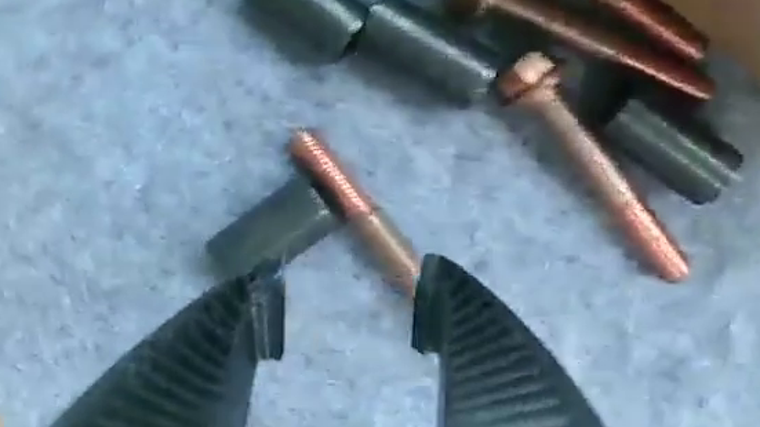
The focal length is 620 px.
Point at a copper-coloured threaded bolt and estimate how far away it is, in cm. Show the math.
Location: (530, 83)
Opposite edges: (515, 67), (686, 260)
Apparent size = √((686 − 515)² + (260 − 67)²) = 258 px
Actual size ≈ 7.2 cm
Distance = focal length × actual size / apparent size = 620 × 7.2 / 258 = 17.3 cm
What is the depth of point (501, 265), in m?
0.18
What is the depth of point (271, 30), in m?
0.18
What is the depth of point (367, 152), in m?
0.18
